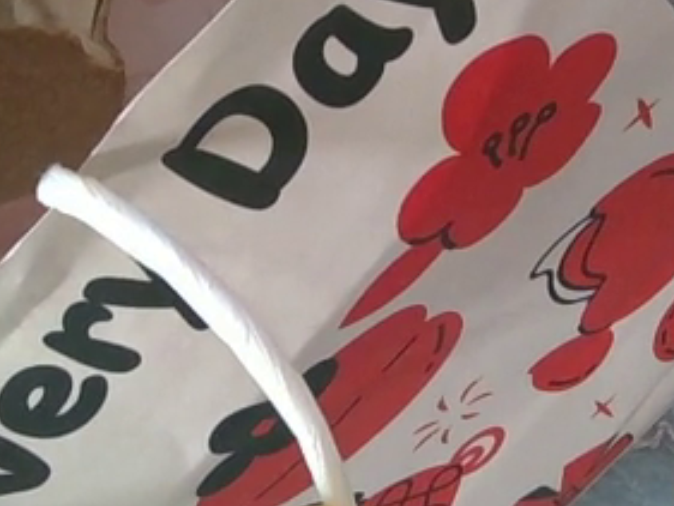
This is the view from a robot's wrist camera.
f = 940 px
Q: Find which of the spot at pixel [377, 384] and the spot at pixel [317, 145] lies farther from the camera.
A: The spot at pixel [377, 384].
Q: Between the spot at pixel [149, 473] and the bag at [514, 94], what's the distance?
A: 74 millimetres.
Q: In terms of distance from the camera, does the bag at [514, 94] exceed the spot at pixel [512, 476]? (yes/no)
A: No.
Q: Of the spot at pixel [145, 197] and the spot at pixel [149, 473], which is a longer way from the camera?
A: The spot at pixel [149, 473].
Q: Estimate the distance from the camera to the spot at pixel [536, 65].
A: 118 millimetres.
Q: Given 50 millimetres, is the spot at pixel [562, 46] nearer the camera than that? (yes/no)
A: No.
